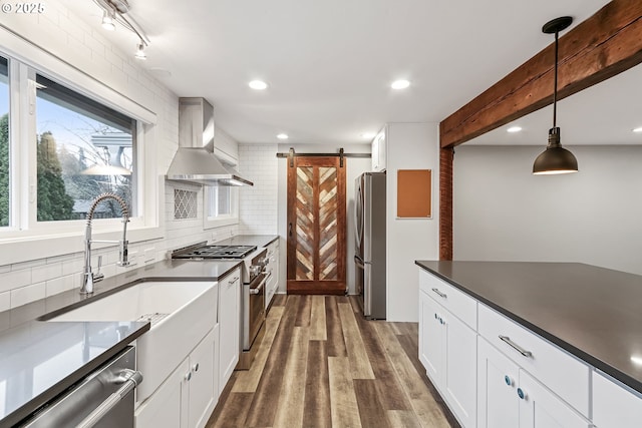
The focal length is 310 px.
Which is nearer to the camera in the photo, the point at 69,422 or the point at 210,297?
the point at 69,422

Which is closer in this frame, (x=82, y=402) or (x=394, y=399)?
(x=82, y=402)

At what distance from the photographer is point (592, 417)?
3.02 ft

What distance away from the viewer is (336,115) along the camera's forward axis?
136 inches

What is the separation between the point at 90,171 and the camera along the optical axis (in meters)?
1.93

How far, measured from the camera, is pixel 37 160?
5.03 ft

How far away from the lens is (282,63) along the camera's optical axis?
7.30ft

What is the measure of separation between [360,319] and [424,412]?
5.86 ft

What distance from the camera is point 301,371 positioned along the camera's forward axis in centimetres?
257

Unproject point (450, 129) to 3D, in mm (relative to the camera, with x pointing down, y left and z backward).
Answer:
(-939, -1448, -3420)

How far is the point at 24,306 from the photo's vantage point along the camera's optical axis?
4.45ft

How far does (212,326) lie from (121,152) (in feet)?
4.73

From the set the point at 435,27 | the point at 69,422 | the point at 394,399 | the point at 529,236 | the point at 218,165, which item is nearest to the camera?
the point at 69,422

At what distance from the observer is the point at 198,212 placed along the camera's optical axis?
3.37 m

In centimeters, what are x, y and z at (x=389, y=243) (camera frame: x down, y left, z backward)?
(36, -84, -376)

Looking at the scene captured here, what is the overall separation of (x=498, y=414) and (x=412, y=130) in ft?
10.0

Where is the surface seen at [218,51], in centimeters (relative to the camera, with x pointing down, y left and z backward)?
(-109, 69, -206)

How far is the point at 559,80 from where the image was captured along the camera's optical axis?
186cm

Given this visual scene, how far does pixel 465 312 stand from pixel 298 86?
215 centimetres

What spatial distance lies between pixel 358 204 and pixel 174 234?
2344 millimetres

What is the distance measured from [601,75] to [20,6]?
2.85 meters

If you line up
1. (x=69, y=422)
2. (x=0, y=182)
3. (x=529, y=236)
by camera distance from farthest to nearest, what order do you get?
(x=529, y=236) → (x=0, y=182) → (x=69, y=422)

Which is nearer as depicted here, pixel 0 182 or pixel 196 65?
pixel 0 182
